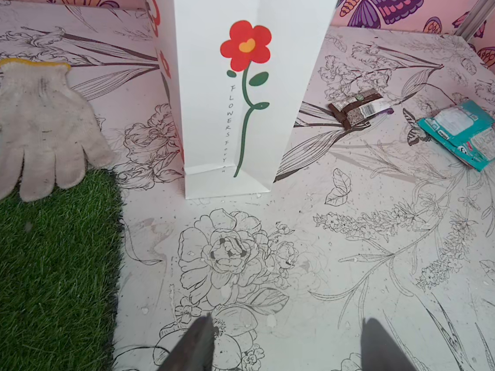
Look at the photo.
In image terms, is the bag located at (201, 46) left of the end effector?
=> yes
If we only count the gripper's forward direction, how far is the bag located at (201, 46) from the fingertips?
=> 16.6 cm
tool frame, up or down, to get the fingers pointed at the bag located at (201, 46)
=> up
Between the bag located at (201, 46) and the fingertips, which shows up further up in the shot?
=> the bag located at (201, 46)
